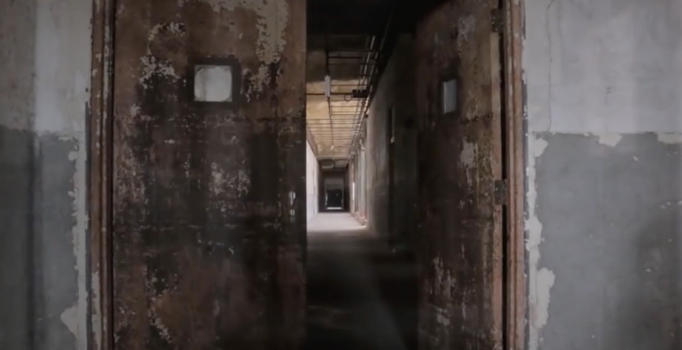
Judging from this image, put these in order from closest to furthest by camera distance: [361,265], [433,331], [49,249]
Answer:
[49,249] → [433,331] → [361,265]

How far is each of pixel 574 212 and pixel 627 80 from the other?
76 cm

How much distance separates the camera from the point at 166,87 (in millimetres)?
2992

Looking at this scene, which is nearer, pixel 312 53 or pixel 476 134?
pixel 476 134

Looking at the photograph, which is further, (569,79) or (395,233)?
(395,233)

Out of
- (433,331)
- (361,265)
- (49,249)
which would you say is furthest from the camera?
(361,265)

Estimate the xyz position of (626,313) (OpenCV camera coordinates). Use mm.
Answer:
(1476, 718, 2848)

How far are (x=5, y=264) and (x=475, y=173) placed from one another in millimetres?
2373

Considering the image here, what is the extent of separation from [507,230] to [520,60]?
89 cm

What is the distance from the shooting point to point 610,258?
286 cm

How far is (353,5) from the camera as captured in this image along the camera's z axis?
5.55 m

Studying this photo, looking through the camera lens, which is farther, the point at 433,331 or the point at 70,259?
the point at 433,331

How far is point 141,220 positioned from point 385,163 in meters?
6.93

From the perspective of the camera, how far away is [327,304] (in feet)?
17.6

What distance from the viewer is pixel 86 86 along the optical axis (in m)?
2.83

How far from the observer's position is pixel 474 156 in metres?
3.04

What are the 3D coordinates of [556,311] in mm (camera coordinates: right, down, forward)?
(1109, 706, 2836)

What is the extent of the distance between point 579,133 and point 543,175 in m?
0.30

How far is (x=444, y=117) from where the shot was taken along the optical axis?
128 inches

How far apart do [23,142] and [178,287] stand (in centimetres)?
106

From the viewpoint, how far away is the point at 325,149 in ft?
69.4

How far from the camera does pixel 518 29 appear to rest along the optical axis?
9.43 ft

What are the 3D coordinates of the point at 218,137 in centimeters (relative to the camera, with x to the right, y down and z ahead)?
(-67, -21, 302)
